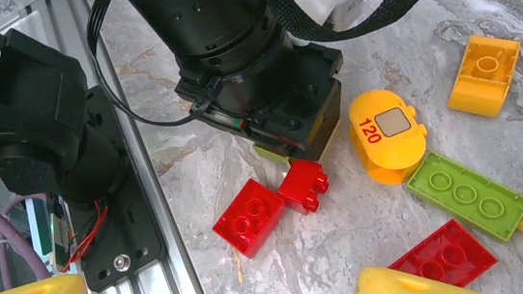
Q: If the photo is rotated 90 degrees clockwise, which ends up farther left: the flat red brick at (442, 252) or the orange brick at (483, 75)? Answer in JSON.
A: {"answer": "the flat red brick"}
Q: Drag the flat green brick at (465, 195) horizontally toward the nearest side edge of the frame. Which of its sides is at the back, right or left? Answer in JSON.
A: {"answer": "left"}
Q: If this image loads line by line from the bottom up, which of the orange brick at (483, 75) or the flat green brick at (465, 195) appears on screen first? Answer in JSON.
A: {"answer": "the flat green brick"}
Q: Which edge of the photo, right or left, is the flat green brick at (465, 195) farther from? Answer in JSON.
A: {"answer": "left"}
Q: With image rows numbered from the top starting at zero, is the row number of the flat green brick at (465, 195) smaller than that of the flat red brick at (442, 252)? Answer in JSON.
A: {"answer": "yes"}
